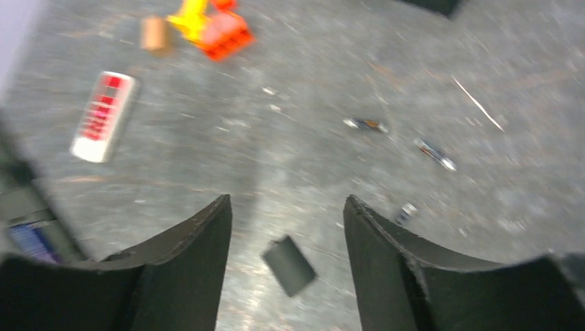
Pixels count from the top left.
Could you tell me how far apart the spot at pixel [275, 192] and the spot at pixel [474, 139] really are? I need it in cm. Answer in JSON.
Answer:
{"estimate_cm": 21.6}
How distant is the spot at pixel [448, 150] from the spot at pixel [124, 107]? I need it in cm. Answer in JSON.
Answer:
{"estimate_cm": 42.8}
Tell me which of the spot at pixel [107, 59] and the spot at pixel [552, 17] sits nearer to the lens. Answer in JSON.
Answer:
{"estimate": "spot at pixel [552, 17]"}
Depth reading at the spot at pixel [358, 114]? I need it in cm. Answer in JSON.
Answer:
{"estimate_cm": 33.6}
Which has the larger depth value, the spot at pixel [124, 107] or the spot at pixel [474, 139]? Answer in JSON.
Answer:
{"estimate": "spot at pixel [124, 107]"}
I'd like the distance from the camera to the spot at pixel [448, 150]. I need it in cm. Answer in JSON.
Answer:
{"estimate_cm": 30.2}
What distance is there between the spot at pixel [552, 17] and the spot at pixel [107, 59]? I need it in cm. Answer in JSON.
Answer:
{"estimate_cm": 57.8}
